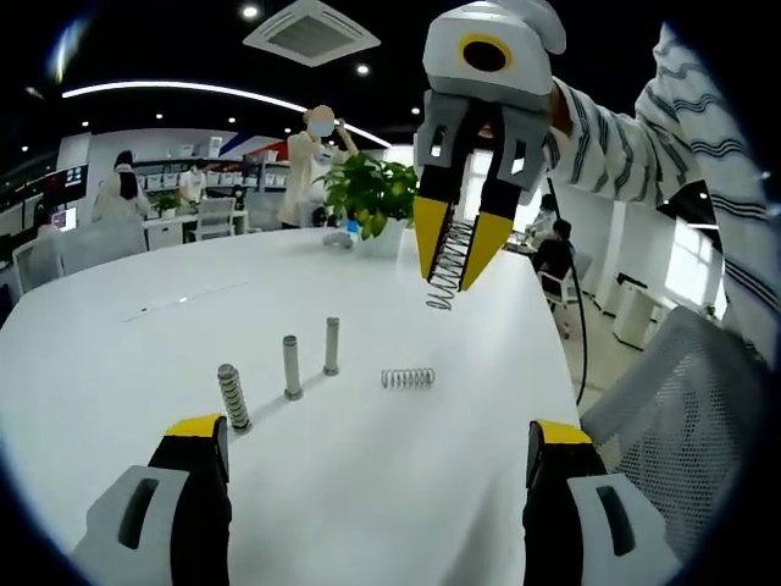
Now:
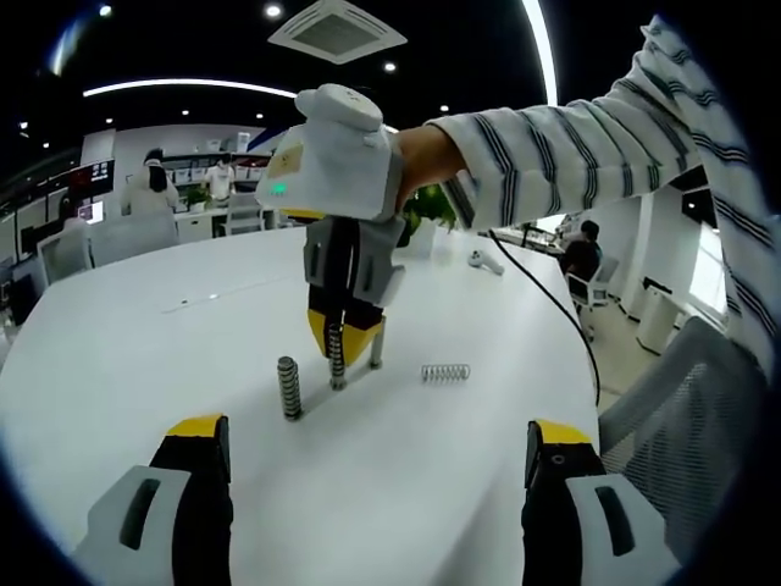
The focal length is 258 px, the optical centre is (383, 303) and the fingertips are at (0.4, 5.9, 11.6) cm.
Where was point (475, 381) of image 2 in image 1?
[442, 384]
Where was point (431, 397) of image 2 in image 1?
[396, 402]
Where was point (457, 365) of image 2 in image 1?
[420, 369]
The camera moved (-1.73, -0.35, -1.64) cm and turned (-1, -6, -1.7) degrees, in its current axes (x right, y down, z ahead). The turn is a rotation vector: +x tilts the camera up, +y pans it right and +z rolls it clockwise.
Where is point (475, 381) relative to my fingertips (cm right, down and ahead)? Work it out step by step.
Same point in image 1: (442, 384)
Lens distortion: small
With the camera's turn undone = (442, 384) rotated by (1, 6, 1.7) degrees = (468, 384)
Parallax in x = 468 - 475 = -7 px, too small to triangulate
Depth ≈ 26.4 cm
Right of the camera ≈ 10.2 cm
Down from the camera ≈ 8.6 cm
Offset = (right, down, depth) - fingertips = (10.2, 8.6, 26.4) - (0.4, 5.9, 11.6) = (9.8, 2.7, 14.8) cm
Between the fingers? no
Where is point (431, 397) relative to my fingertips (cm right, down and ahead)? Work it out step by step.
Same point in image 1: (396, 402)
Lens distortion: too large to triangulate
Depth ≈ 23.6 cm
Right of the camera ≈ 4.6 cm
Down from the camera ≈ 9.1 cm
Offset = (right, down, depth) - fingertips = (4.6, 9.1, 23.6) - (0.4, 5.9, 11.6) = (4.2, 3.2, 12.0) cm
Between the fingers? no
